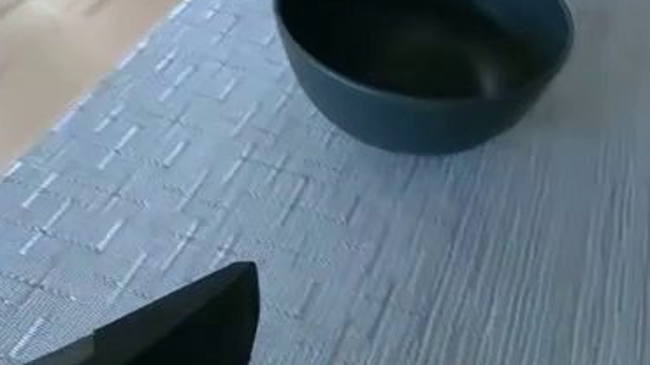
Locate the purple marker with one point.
can't see any purple marker

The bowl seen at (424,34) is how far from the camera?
about 35.4 centimetres

